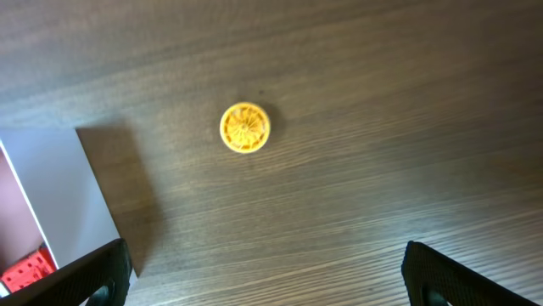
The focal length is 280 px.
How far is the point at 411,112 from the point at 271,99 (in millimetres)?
158

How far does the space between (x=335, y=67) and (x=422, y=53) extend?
9.7 centimetres

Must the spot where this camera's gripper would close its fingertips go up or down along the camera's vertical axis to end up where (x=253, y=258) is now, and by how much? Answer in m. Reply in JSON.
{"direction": "down", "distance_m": 0.090}

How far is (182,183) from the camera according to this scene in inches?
12.31

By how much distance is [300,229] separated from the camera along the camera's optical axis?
12.50 inches

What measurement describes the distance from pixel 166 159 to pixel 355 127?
21.5 centimetres

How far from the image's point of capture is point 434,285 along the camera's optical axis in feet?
0.253

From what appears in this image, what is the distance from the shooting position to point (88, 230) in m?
0.271

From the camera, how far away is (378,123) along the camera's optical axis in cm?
30.8

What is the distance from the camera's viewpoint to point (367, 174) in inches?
12.31

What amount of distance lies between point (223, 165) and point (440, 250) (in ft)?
0.893

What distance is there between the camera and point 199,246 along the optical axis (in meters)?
0.319

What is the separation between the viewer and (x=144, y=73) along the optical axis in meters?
0.302

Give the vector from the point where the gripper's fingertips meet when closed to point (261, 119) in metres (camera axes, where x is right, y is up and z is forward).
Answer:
(-0.007, 0.068, 0.189)

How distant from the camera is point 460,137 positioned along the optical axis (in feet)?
1.015

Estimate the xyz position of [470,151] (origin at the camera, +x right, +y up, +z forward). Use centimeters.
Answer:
(23.0, 0.0, 31.1)

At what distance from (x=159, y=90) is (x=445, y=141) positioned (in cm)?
32.6

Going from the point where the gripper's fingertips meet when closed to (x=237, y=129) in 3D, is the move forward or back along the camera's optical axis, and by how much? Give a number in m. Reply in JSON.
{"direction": "forward", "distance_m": 0.189}

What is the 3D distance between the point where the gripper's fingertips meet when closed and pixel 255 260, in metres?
0.244

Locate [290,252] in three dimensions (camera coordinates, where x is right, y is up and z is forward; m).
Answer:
(0.025, -0.117, 0.320)

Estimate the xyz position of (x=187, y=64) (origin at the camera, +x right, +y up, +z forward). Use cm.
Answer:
(-8.9, 9.6, 30.2)

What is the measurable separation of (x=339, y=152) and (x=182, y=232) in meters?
0.202
